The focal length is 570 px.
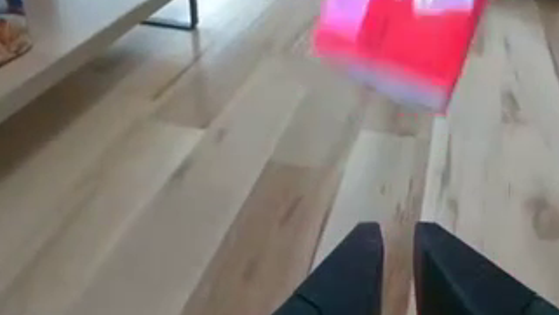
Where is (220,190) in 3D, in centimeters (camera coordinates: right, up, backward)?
(-2.9, -1.7, -29.7)

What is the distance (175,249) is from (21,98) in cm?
11.2

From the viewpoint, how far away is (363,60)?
0.16m

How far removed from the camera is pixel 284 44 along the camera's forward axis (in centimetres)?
45.2

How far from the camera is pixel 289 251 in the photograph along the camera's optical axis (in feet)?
0.85

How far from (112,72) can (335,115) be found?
0.16 m

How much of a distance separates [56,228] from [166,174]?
0.196 feet

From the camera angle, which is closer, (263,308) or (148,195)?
(263,308)

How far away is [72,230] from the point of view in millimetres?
272

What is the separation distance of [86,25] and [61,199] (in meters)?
0.12

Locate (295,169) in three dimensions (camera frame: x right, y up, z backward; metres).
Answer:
(0.010, -0.007, -0.312)

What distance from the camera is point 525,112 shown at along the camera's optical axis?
369 mm

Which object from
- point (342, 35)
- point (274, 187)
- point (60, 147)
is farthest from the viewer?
point (60, 147)

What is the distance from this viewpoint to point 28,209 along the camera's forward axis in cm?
28.4

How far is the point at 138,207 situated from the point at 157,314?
6.8cm

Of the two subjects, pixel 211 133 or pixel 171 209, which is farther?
pixel 211 133

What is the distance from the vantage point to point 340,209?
0.28 meters

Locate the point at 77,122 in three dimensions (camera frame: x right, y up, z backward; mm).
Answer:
(-117, 21, -349)

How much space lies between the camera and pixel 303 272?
0.25 metres

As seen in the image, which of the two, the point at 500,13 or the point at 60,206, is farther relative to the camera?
the point at 500,13

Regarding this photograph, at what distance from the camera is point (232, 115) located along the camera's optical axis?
1.179 feet

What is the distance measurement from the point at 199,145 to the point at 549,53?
0.31m

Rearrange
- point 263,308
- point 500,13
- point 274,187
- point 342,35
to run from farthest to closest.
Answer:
point 500,13, point 274,187, point 263,308, point 342,35
